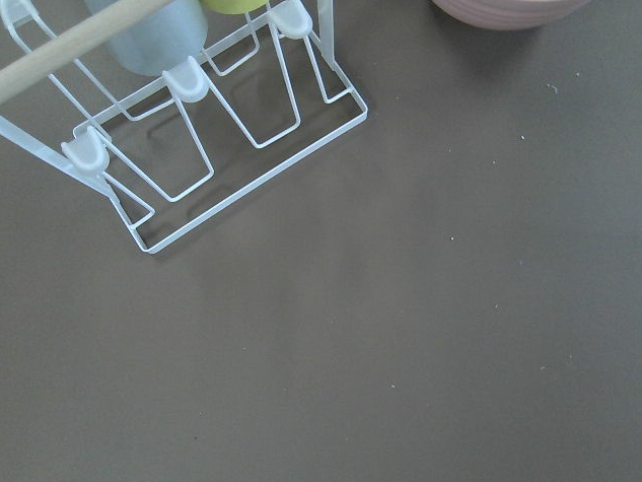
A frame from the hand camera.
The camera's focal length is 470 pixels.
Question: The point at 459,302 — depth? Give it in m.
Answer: I'd estimate 0.392 meters.

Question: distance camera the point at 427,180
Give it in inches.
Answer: Approximately 16.1 inches.

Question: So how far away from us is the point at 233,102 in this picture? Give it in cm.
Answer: Around 42.5 centimeters.

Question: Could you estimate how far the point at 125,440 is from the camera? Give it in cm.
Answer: Maybe 38.2 centimeters.

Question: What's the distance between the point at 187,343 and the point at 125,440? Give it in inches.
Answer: approx 3.6 inches

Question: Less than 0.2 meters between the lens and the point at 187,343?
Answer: No

